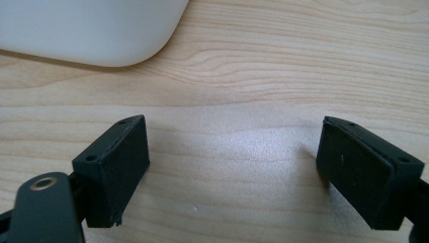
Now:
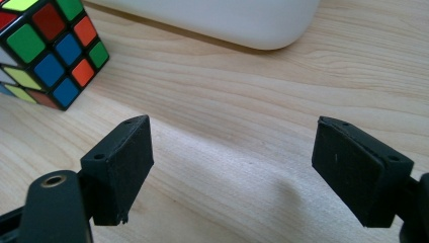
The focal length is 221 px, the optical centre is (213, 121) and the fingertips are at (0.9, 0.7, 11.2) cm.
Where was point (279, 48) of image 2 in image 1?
[143, 60]
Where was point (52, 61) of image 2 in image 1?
out of view
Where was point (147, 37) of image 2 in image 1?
out of view
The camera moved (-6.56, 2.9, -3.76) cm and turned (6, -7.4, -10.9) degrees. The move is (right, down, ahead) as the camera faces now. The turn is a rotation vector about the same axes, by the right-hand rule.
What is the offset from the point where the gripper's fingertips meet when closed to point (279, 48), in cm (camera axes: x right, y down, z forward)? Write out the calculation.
Same point in image 1: (143, 60)
Lens distortion: small
Corrected for the turn = (143, 60) rotated by (-6, 7.4, 10.9) degrees = (184, 77)
Parallax in x = 184 - 279 = -95 px
Pixels from centre = 184 - 213 = -29 px
Depth = (focal length * move right - pixels from centre * move ahead) / parallax = (221 * (-6.56) - (-29) * (-3.76)) / (-95) = (-1449.76 - 109.04) / (-95) = -1558.8 / (-95) = 16.4 cm
Right of the camera = (x - centre x) * depth / focal length = (279 - 213) * 16.4 / 221 = 4.9 cm
Down from the camera = (y - centre y) * depth / focal length = (48 - 121) * 16.4 / 221 = -5.4 cm
Offset = (right, down, depth) - fingertips = (4.9, -5.4, 16.4) - (0.9, 0.7, 11.2) = (4.0, -6.1, 5.2) cm
Would the fingertips close on that exact spot? no
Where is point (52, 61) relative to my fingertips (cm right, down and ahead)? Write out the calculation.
Same point in image 1: out of view, so can't triangulate
Depth by eye: about 12.6 cm
Right of the camera = (x - centre x) * depth / focal length = (52 - 213) * 12.6 / 221 = -9.2 cm
Down from the camera = (y - centre y) * depth / focal length = (61 - 121) * 12.6 / 221 = -3.4 cm
Offset = (right, down, depth) - fingertips = (-9.2, -3.4, 12.6) - (0.9, 0.7, 11.2) = (-10.1, -4.1, 1.4) cm
Would the fingertips close on that exact spot? no
